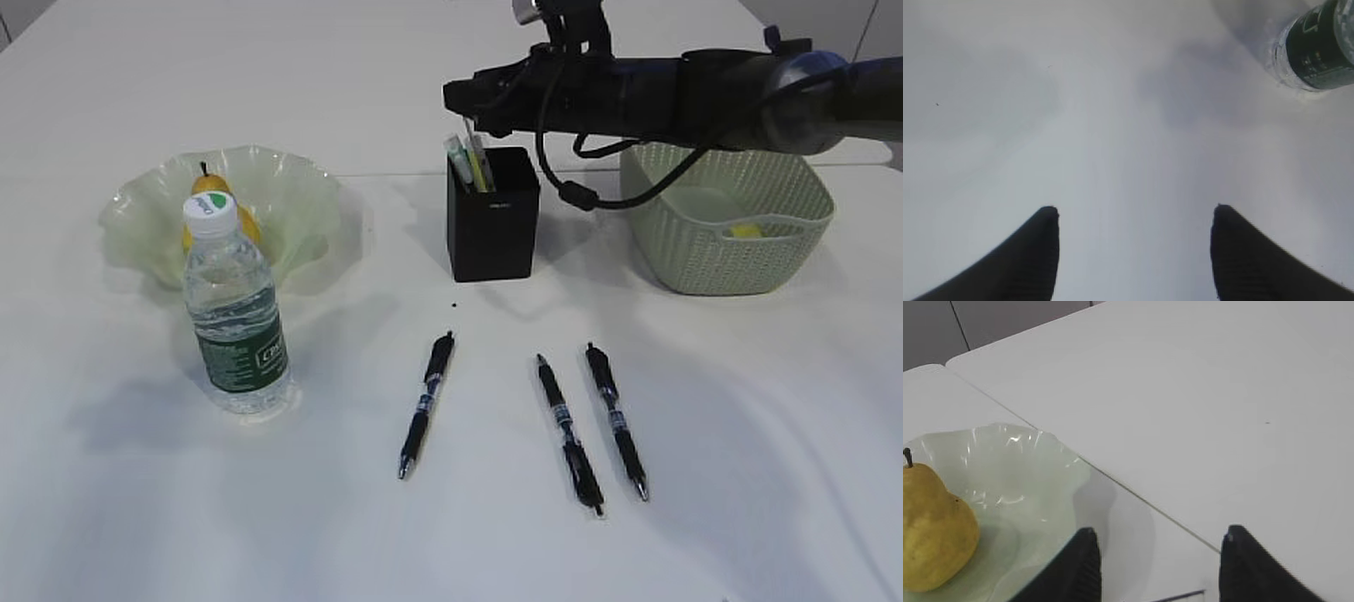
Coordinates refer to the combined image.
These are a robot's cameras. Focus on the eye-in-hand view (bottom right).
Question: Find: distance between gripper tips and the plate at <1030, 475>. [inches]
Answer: Around 11.1 in, I'd say.

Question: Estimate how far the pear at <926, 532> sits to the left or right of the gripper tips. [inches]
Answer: Roughly 6.1 in to the left for the pear at <926, 532>.

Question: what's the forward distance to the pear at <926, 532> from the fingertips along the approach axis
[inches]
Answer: I'd say 5.8 in.

